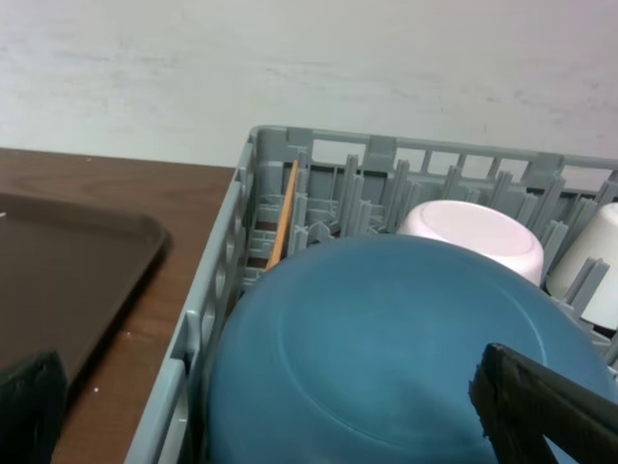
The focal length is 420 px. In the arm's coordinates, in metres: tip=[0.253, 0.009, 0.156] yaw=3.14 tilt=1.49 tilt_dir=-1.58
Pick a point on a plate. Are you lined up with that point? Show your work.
Plate: at (408, 348)
Going straight down, the gripper lands: below the picture
Error right in the picture: about 0.066 m
Error up in the picture: about 0.067 m
Picture right, in the arm's axes = (cos(yaw), sin(yaw)) = (cos(3.14), sin(3.14)) = (-1.000, 0.002)
Picture up, in the arm's axes = (-sin(yaw), cos(yaw)) = (-0.002, -1.000)
Move = error right * picture right + error up * picture up = 0.066 * (-1.000, 0.002) + 0.067 * (-0.002, -1.000) = (-0.066, -0.067) m
New position = tip + move = (0.253, 0.009) + (-0.066, -0.067) = (0.187, -0.058) m
Distance to move = sqrt((-0.066)^2 + (-0.067)^2) = 0.094 m
Lined up (within 0.02 m)? 0.094 >= 0.02, so no
